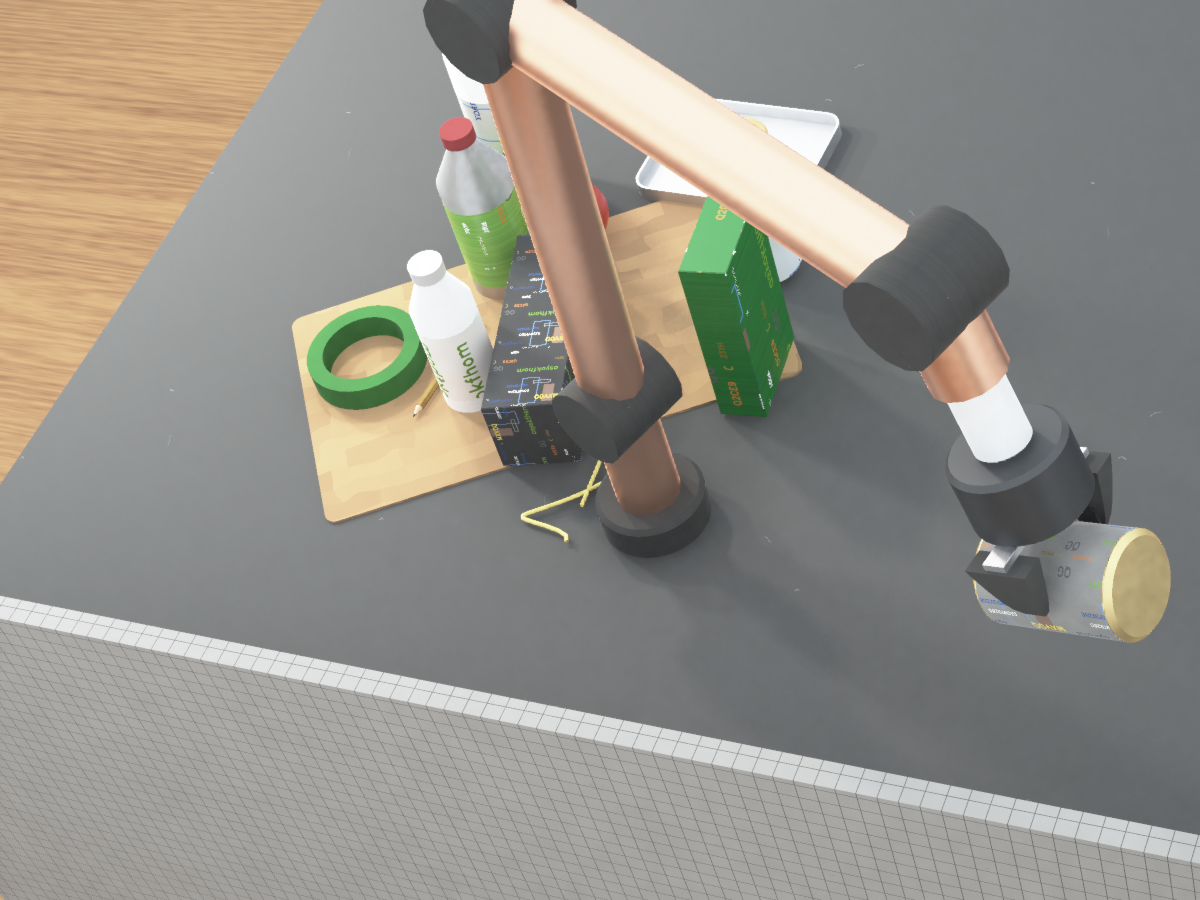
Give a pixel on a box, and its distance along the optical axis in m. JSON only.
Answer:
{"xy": [736, 310], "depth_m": 2.066}

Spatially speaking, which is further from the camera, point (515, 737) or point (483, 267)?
point (483, 267)

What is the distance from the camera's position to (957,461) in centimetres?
164.0

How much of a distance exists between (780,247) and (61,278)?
1.653 metres

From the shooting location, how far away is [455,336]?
7.150 ft

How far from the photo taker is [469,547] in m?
2.145

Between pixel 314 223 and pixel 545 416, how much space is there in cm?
44.8

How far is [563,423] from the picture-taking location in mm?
2021

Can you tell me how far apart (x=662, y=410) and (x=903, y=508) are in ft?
0.711

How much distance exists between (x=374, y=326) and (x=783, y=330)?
0.390 meters

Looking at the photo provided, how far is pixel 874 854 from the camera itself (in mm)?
1737

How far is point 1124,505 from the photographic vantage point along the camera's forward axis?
2010 millimetres

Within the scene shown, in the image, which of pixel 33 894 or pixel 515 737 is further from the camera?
pixel 33 894

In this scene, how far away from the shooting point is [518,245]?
2.265 m

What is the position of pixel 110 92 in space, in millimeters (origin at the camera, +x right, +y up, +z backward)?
(-737, 538, -3873)

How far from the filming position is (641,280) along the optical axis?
2.307m

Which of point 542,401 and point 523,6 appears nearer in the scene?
point 523,6

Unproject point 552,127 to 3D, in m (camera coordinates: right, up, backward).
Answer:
(-0.033, 0.221, -1.767)
